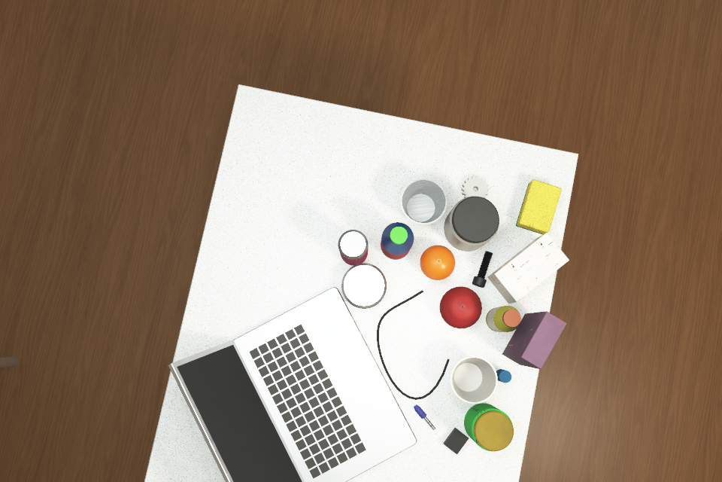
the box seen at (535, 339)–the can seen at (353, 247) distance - 1 foot.
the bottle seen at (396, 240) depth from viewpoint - 4 feet.
